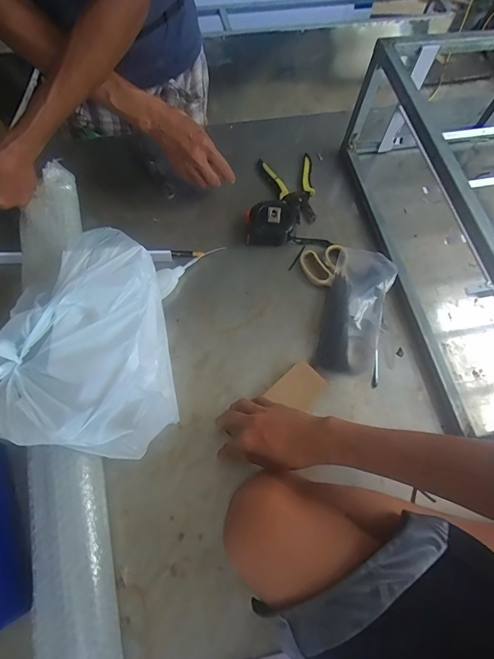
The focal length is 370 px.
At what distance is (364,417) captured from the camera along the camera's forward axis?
54.8 cm

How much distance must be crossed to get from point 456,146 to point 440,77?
1.177 metres

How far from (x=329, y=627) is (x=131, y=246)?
1.540ft

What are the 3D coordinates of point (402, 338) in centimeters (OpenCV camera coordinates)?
(25.0, 1.5, 59.5)

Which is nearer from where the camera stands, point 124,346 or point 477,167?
point 124,346

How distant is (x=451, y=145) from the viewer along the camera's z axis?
29.35 inches

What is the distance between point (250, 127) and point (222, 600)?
31.74 inches

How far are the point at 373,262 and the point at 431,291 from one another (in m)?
0.120

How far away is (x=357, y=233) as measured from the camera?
670 mm

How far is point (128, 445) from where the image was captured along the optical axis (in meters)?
0.436

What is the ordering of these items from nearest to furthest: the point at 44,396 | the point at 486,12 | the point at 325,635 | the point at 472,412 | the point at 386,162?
the point at 325,635 < the point at 44,396 < the point at 472,412 < the point at 386,162 < the point at 486,12

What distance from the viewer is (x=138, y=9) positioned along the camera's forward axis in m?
0.465

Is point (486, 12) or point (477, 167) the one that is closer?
point (477, 167)

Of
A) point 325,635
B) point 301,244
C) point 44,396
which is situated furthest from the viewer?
point 301,244

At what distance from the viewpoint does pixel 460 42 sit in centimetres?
57.0

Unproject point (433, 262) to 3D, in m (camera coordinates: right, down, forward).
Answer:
(0.331, -0.119, 0.654)

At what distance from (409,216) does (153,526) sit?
2.184 feet

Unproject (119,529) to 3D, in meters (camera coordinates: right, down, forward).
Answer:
(-0.167, 0.261, 0.482)

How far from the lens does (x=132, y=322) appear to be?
438 millimetres

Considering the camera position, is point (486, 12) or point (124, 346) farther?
point (486, 12)

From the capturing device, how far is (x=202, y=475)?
0.510 meters

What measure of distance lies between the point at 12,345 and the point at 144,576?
32.6 centimetres

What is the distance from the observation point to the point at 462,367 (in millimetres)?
582
